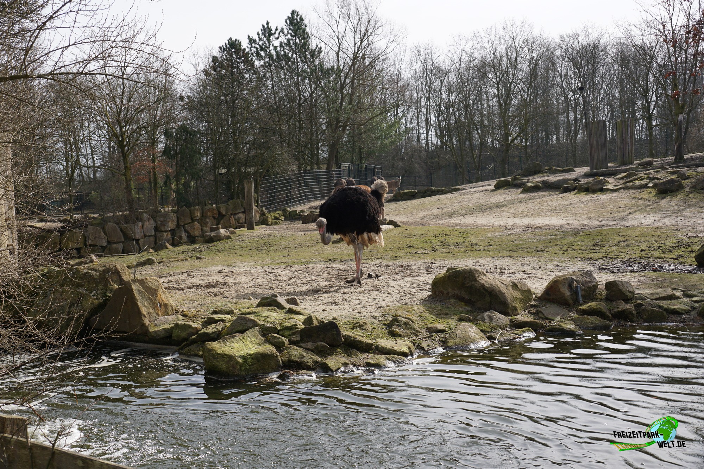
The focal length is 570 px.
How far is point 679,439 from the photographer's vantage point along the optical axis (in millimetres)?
4277

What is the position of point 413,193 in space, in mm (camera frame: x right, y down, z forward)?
(2988, -1992, 27719)

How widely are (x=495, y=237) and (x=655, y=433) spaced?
10.3m

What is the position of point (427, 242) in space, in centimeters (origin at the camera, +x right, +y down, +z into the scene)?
(192, 20, 1466)

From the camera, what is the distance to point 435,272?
426 inches

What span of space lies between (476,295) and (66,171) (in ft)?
54.9

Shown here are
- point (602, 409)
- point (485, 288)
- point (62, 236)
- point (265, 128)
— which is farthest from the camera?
point (265, 128)

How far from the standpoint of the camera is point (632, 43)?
102 feet

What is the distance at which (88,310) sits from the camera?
819 cm

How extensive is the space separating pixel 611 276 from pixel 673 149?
36944 mm

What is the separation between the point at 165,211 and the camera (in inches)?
834

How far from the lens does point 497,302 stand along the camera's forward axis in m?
8.30

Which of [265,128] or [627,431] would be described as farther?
[265,128]

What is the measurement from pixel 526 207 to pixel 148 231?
13135mm

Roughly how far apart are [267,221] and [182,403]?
55.2 ft

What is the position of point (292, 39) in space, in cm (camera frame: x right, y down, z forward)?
(-312, -1029, 3017)

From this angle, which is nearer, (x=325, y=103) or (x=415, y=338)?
(x=415, y=338)

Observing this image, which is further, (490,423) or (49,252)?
(49,252)

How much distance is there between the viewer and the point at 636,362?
6.25 metres

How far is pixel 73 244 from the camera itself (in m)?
17.8

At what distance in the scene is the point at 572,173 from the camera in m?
25.5

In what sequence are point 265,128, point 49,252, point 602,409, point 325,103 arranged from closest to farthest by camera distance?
1. point 602,409
2. point 49,252
3. point 265,128
4. point 325,103

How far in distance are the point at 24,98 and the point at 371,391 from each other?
4.82m
